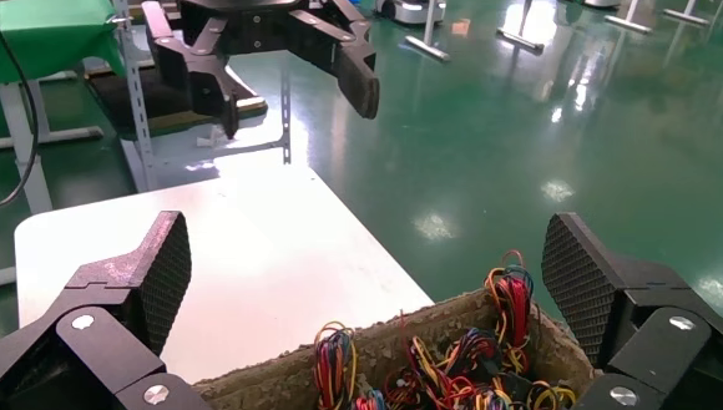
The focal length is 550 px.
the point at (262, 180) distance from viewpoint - 117 centimetres
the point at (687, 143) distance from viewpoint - 282 centimetres
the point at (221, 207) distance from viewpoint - 107 centimetres
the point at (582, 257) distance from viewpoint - 13 centimetres
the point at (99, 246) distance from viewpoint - 88 centimetres
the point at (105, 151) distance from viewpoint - 229 centimetres
